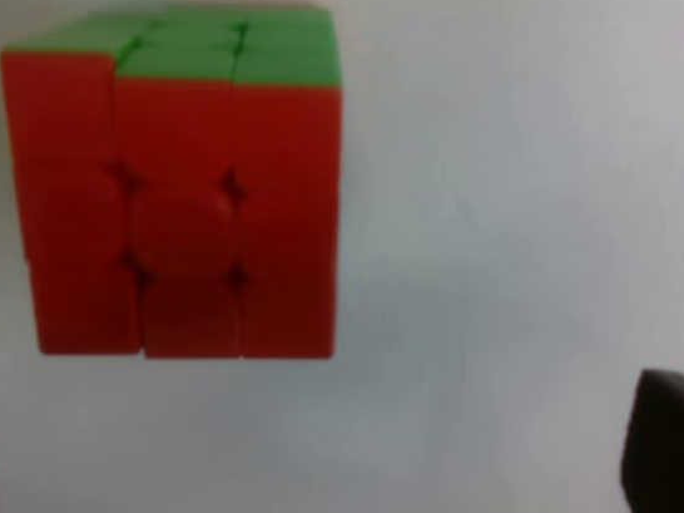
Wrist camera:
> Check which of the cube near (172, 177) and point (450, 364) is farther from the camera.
Point (450, 364)
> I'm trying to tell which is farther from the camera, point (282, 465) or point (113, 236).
Point (282, 465)
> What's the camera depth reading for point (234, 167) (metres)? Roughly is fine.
Roughly 0.13 m
